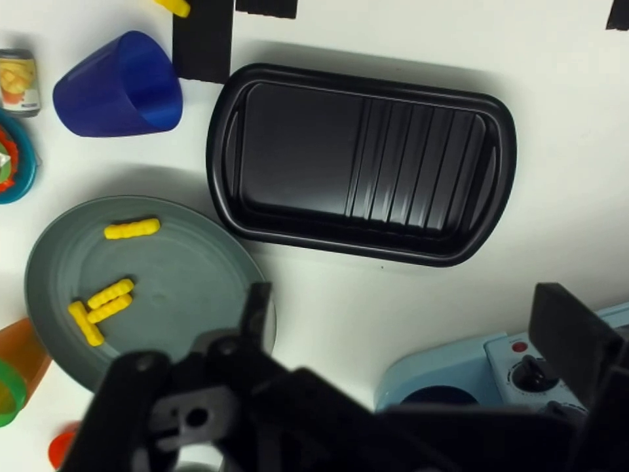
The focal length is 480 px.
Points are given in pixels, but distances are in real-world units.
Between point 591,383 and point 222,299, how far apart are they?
40.2 centimetres

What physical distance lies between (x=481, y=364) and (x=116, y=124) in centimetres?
38.4

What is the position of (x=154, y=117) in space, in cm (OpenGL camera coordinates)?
(-13.6, 10.1, -40.7)

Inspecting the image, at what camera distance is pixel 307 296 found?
0.49 metres

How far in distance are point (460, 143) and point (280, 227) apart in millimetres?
173

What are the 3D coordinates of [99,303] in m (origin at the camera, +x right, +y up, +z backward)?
(-0.218, -0.068, -0.483)

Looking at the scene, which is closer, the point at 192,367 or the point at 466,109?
the point at 192,367

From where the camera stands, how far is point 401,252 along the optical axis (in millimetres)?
434

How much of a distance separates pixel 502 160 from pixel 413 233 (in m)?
0.10

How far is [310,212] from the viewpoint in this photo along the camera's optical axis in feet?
1.47

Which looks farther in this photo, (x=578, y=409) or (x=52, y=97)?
(x=52, y=97)

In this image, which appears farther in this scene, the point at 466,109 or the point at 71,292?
the point at 71,292

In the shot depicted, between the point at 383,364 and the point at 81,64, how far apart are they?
1.309ft

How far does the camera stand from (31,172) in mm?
442

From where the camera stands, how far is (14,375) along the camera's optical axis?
44.4 centimetres

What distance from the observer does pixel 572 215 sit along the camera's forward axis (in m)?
0.43

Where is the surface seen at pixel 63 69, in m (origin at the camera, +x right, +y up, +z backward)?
(-0.222, 0.147, -0.422)

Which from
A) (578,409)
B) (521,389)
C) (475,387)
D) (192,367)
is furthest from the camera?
(475,387)

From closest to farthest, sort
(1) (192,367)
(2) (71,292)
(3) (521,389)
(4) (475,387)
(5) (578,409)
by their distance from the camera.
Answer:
(1) (192,367) < (5) (578,409) < (3) (521,389) < (4) (475,387) < (2) (71,292)

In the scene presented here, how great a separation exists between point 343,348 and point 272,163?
211mm

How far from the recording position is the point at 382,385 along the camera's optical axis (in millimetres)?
505

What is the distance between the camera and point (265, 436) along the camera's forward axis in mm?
97

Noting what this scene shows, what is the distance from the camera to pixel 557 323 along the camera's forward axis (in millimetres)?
143
